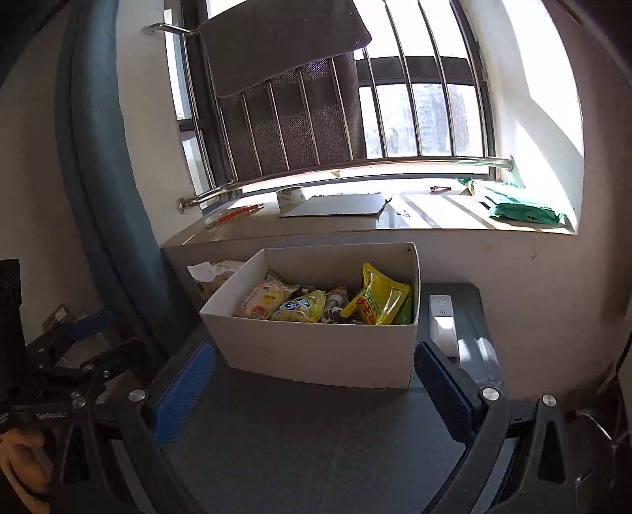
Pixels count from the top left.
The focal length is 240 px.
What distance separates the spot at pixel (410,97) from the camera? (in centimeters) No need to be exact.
61 centimeters.
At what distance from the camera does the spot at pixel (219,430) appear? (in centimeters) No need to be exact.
27 centimeters.
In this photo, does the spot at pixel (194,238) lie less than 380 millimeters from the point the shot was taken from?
No.
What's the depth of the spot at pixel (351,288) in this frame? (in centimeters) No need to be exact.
46 centimeters.
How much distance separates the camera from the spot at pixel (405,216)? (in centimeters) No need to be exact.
50 centimeters.
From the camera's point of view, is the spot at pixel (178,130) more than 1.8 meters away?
No.
